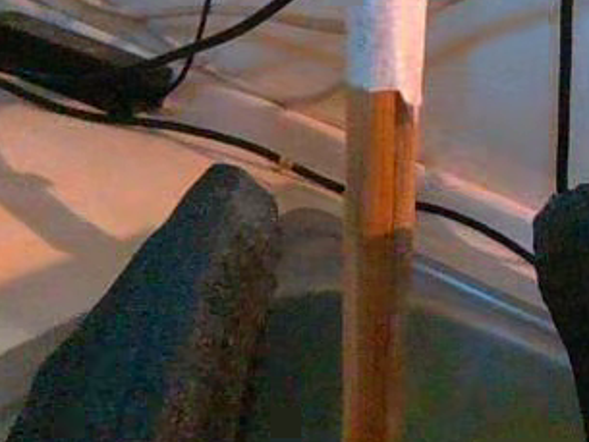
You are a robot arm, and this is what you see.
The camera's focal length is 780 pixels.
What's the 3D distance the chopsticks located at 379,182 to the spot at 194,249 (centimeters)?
2.1
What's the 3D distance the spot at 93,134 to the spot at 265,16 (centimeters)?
12.1
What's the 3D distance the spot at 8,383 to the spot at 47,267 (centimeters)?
7.7
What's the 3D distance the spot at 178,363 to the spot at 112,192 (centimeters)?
33.0
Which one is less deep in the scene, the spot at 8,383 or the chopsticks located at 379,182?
chopsticks located at 379,182
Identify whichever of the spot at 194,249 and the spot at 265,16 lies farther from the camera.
spot at 265,16
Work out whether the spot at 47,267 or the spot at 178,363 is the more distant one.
spot at 47,267
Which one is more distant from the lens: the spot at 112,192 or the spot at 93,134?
spot at 93,134
